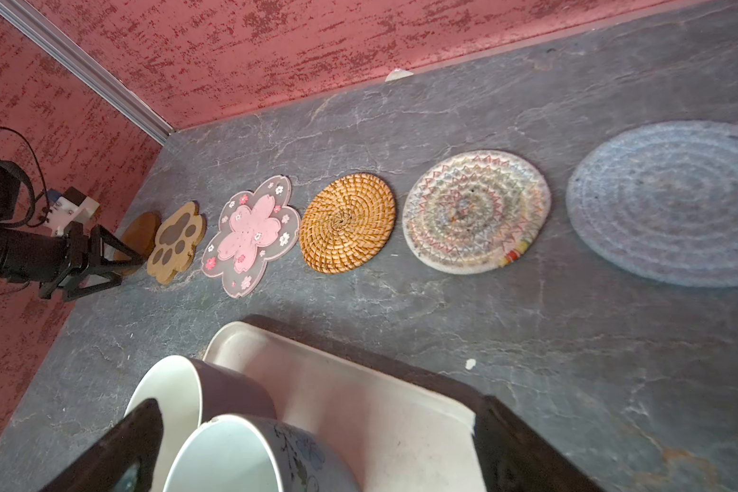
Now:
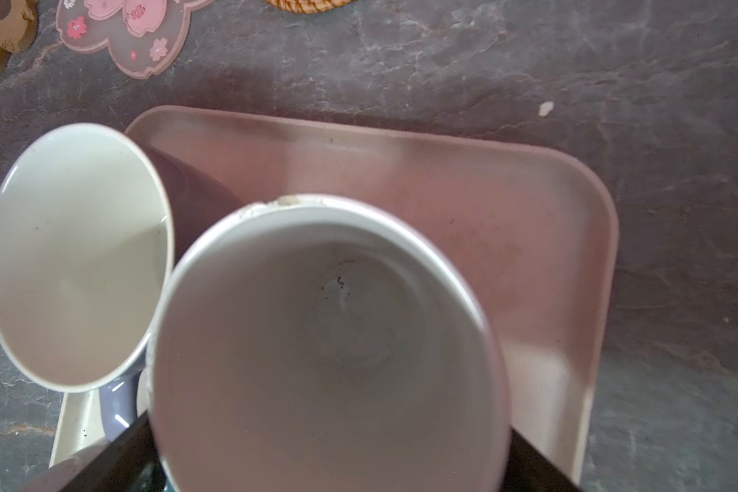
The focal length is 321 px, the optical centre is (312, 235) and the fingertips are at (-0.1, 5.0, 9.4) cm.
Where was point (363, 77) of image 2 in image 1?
[354, 318]
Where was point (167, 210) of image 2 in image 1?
[201, 403]
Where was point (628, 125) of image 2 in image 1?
[531, 389]
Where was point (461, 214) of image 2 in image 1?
[405, 439]
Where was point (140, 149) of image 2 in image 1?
[196, 369]
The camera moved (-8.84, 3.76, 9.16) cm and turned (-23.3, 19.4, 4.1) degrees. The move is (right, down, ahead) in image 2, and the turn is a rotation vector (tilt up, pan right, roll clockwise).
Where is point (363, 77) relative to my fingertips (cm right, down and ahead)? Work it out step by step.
Same point in image 1: (354, 318)
Lens distortion: small
Without the rotation = (354, 318) rotated by (23.3, -19.4, -4.1) degrees = (244, 185)
Disparity in x = 244 − 363 = -119 px
Pixels from centre = 244 − 312 = -68 px
Depth = (focal length × move right − pixels from centre × move ahead) / disparity = (321 × (-8.84) − (-68) × 9.16) / (-119) = (-2837.64 − (-622.88)) / (-119) = -2214.76 / (-119) = 18.6 cm
Right of the camera ≈ 2.9 cm
Down from the camera ≈ -8.6 cm
Offset = (right, down, depth) − fingertips = (2.9, -8.6, 18.6) − (-0.1, 5.0, 9.4) = (3.0, -13.6, 9.2) cm
Between the fingers? no
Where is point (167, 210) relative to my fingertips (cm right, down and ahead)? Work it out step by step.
Same point in image 1: (201, 403)
Lens distortion: small, but non-square pixels can throw off triangulation
Estimated depth ≈ 10.2 cm
Right of the camera = (x − centre x) × depth / focal length = (167 − 312) × 10.2 / 321 = -4.6 cm
Down from the camera = (y − centre y) × depth / focal length = (210 − 235) × 10.2 / 321 = -0.8 cm
Offset = (right, down, depth) − fingertips = (-4.6, -0.8, 10.2) − (-0.1, 5.0, 9.4) = (-4.5, -5.8, 0.8) cm
Between the fingers? no
